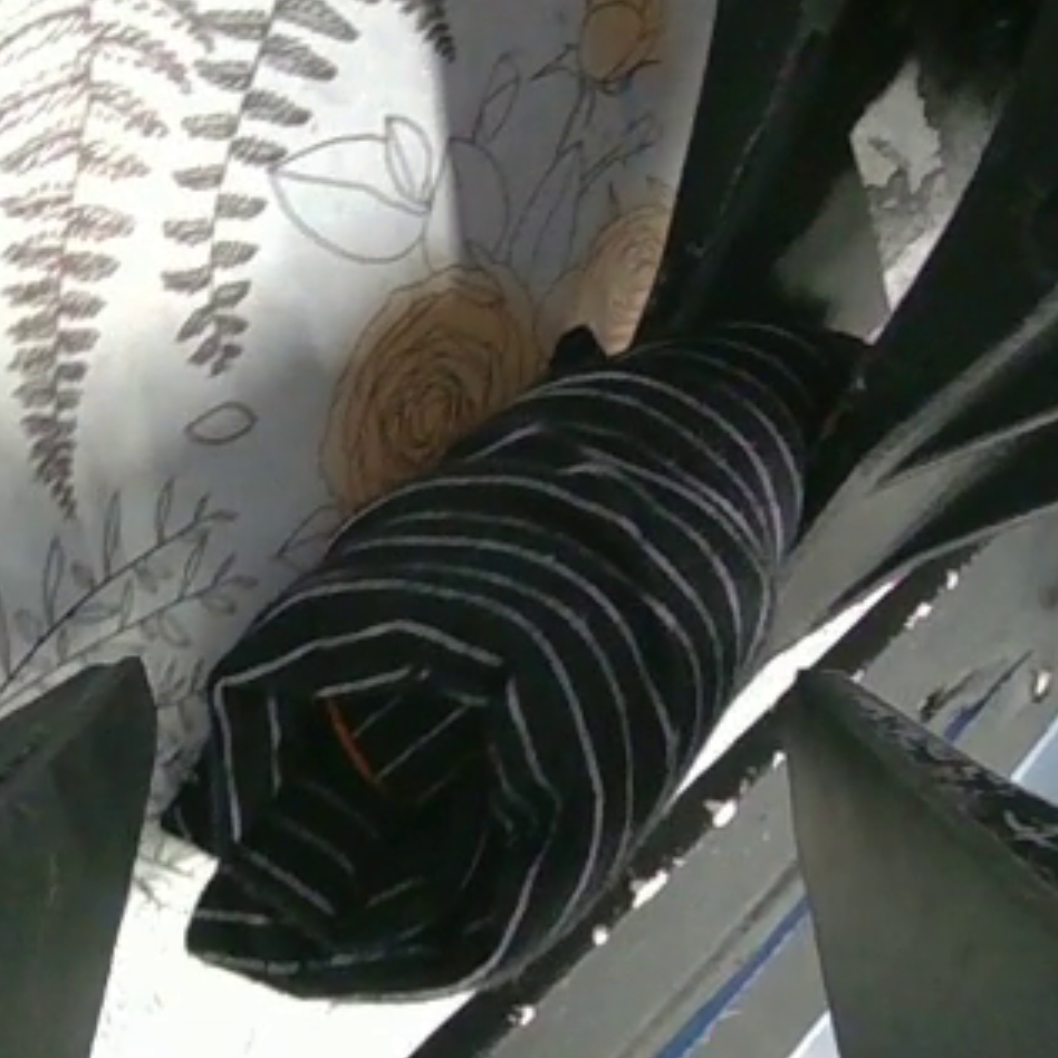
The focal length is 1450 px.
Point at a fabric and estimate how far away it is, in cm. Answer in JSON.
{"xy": [470, 698], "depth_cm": 13.5}
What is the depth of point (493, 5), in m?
0.17
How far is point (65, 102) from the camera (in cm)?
13.0
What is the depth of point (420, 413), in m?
0.18
